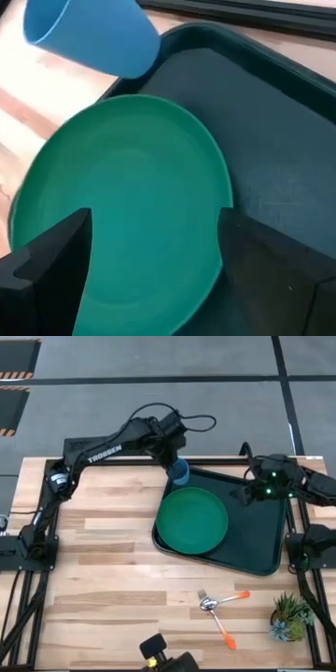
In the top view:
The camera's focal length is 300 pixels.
If the jaws kept going straight ahead, would they pass within 2 in of the plate at (124, 206)? Reply YES or NO.
=> NO
Relative to the claw's center line in the wrist camera, how far up or down is the cup at (93, 35)? A rough figure will do. Use a full sentence.
=> To bring the jaws onto the cup at (93, 35) vertically in the wrist view, the gripper should travel 3 in up.
Robot self-check: advance 13 in in gripper direction; still short of the plate at (124, 206)? Reply YES or NO.
=> NO
Along the gripper's forward direction, how far do the fingertips have left to the cup at (93, 35)? A rough figure will do. Use a full sentence.
=> For the fingertips to be even with the cup at (93, 35), the arm must advance 6 in.
Side of the cup at (93, 35) with respect to the end effector: left or right? Use a full sentence.
=> The cup at (93, 35) lies to the gripper's left.
